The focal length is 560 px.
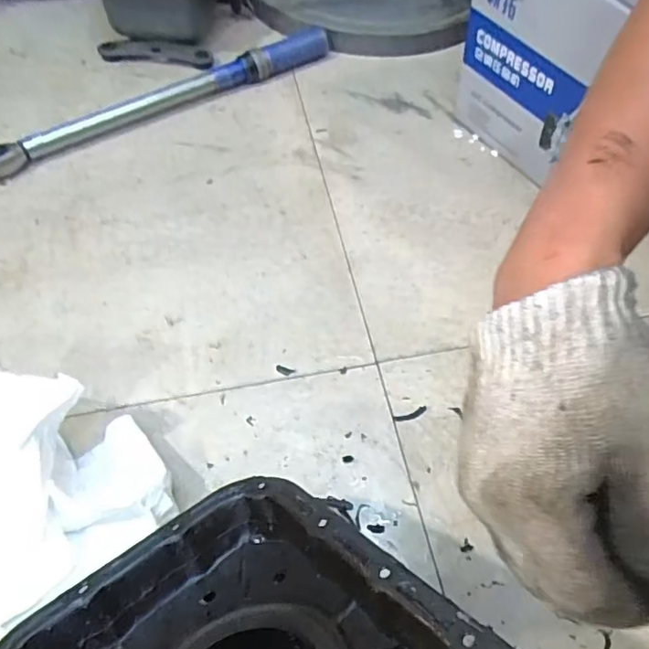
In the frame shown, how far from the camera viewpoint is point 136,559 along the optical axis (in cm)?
34.9

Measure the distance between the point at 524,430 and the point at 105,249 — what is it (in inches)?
23.44

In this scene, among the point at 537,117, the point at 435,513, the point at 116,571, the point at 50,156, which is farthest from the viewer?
the point at 50,156

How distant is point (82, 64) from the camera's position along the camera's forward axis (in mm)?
922

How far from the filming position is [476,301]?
2.031 ft

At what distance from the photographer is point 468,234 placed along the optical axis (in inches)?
26.96

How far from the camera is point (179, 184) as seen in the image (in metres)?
0.744

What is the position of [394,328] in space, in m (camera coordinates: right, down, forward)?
(0.076, 0.006, 0.597)

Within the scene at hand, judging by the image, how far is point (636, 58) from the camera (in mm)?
272

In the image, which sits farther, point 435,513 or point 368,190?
point 368,190

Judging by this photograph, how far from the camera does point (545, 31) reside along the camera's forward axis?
64.0 cm

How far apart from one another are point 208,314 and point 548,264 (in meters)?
0.453

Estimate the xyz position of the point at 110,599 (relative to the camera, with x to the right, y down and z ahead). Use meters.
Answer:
(-0.130, 0.169, 0.342)

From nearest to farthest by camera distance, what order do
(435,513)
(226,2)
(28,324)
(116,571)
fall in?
(116,571) → (435,513) → (28,324) → (226,2)

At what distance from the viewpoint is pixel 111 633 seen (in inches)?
13.22

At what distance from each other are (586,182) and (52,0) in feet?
3.384

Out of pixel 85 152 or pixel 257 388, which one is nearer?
pixel 257 388

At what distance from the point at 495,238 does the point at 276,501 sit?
1.494ft

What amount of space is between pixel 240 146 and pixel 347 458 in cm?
46.0

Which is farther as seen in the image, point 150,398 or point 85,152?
point 85,152

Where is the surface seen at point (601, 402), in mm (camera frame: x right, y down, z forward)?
(93, 26, 177)

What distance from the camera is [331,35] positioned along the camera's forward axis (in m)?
0.912

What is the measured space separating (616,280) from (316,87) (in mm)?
757
